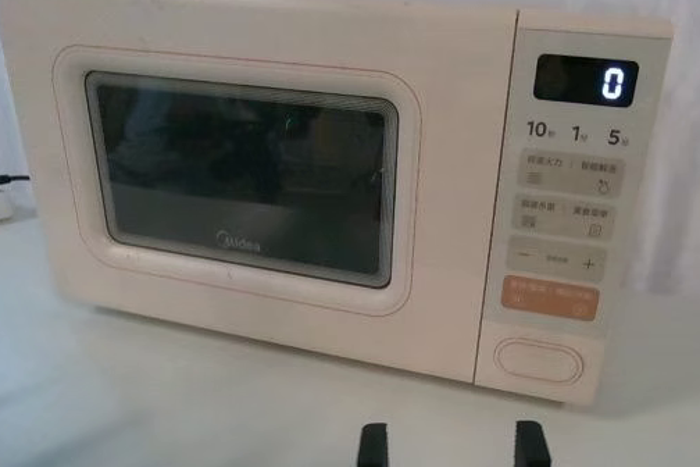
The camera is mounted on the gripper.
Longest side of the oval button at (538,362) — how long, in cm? about 5.8 centimetres
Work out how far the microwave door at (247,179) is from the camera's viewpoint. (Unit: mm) about 372 millimetres
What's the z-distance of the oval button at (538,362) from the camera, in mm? about 361 millimetres
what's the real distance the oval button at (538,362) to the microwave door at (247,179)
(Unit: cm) about 23.0 centimetres
